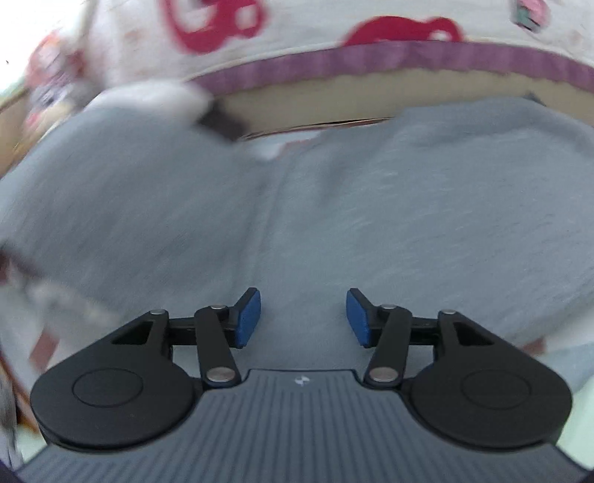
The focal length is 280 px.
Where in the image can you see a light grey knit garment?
(334, 223)

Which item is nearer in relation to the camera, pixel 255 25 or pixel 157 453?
pixel 157 453

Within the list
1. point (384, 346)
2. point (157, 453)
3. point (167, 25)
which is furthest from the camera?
point (167, 25)

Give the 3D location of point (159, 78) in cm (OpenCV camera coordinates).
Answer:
(-26.9, -32.1, 41.0)

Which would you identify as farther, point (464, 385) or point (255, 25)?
point (255, 25)

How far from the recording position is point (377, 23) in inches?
11.11

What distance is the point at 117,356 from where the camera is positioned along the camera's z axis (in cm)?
6.2

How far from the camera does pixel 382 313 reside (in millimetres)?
105

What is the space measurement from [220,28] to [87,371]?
0.48m

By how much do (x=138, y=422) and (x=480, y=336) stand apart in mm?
100

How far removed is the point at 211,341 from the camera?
7.9cm

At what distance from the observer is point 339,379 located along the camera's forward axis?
0.06 meters

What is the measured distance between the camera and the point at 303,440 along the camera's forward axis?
0.147 feet

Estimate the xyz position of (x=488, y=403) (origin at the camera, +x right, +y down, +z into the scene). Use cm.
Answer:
(4.4, 3.7, 4.6)

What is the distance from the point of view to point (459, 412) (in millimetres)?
46

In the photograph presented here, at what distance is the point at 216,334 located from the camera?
83 millimetres

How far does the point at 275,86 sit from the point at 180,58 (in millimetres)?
195

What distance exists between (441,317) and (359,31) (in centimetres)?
38.9
